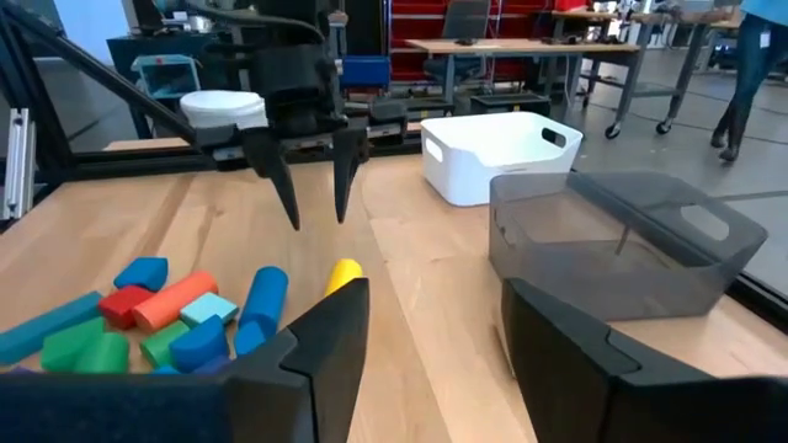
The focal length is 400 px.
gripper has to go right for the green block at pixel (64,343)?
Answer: No.
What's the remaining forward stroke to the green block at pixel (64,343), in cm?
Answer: Still 14.2 cm.
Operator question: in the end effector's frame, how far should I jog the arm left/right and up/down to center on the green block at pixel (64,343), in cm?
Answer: Move the gripper 25.2 cm to the left and 12.8 cm down.
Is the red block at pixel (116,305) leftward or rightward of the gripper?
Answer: The red block at pixel (116,305)? left.
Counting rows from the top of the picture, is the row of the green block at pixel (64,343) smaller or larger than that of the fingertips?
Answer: The row number is larger for the green block at pixel (64,343).
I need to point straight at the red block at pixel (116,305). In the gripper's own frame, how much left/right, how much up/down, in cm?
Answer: To center the red block at pixel (116,305) on the tool axis, the gripper moves 24.0 cm to the left and 12.2 cm down.
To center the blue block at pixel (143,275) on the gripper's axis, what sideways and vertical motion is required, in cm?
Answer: Aligning the claw with the blue block at pixel (143,275) in the gripper frame takes 24.0 cm to the left and 11.5 cm down.
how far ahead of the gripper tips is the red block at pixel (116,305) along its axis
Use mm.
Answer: Around 183 mm forward.
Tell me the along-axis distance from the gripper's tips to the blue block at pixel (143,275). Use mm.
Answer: 224 mm.
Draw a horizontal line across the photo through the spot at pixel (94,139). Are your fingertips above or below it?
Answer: In the photo, the fingertips are below the spot at pixel (94,139).
